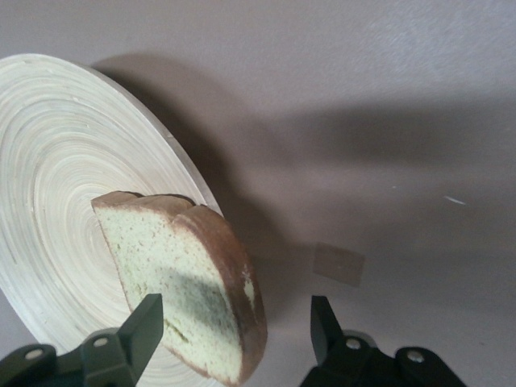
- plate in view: Yes
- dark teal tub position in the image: No dark teal tub in this image
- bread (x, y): x=174, y=273
